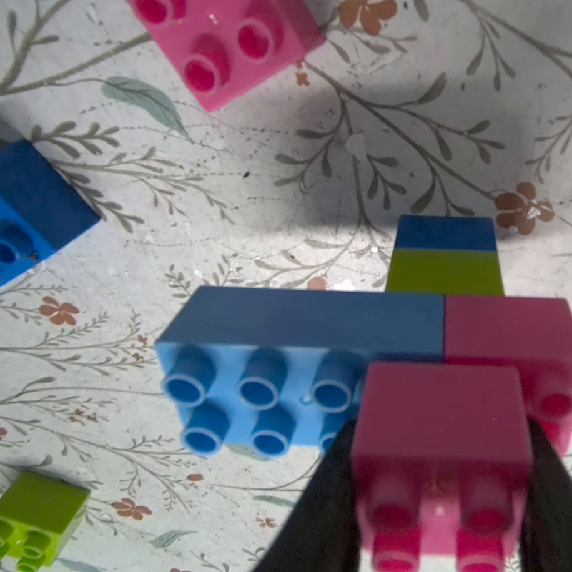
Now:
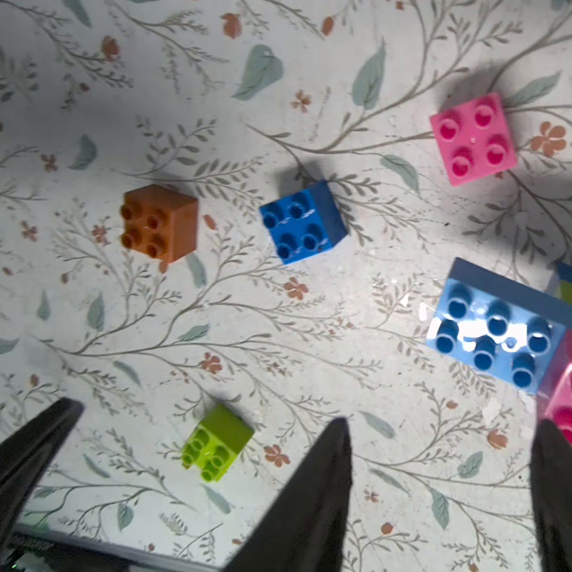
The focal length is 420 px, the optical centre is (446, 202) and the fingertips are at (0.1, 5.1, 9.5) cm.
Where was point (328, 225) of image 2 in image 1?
[52, 214]
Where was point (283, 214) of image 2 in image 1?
out of view
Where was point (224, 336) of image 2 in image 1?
out of view
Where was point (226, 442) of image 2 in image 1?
[37, 525]
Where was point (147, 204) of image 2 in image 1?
out of view
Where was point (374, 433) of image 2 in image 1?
[245, 459]
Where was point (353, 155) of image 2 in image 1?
[53, 89]
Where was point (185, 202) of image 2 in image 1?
out of view
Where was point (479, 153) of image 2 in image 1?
[231, 41]
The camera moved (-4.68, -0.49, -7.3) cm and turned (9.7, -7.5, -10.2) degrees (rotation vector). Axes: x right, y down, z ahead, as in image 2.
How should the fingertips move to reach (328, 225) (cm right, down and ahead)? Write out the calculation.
Match in image 1: (52, 214)
Lens distortion: small
Corrected for the turn = (52, 214) rotated by (-9.7, 7.5, 10.2) degrees = (140, 222)
Disparity in x = 140 - 328 = -188 px
Pixels from centre = 140 - 446 = -306 px
Depth = (focal length * move right - pixels from centre * move ahead) / disparity = (420 * (-4.68) - (-306) * (-7.3)) / (-188) = (-1965.6 - 2233.8) / (-188) = -4199.4 / (-188) = 22.3 cm
Right of the camera = (x - centre x) * depth / focal length = (328 - 446) * 22.3 / 420 = -6.3 cm
Down from the camera = (y - centre y) * depth / focal length = (225 - 202) * 22.3 / 420 = 1.2 cm
From the fingertips = (right, down, depth) - fingertips = (-6.3, 1.2, 22.3) - (0.1, 5.1, 9.5) = (-6.4, -3.9, 12.8) cm
Between the fingers? no
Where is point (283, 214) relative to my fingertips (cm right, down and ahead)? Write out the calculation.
Match in image 1: out of view, so can't triangulate
Depth ~ 21.3 cm
Right of the camera = (x - centre x) * depth / focal length = (283 - 446) * 21.3 / 420 = -8.3 cm
Down from the camera = (y - centre y) * depth / focal length = (214 - 202) * 21.3 / 420 = 0.6 cm
From the fingertips = (right, down, depth) - fingertips = (-8.3, 0.6, 21.3) - (0.1, 5.1, 9.5) = (-8.4, -4.5, 11.8) cm
Between the fingers? no
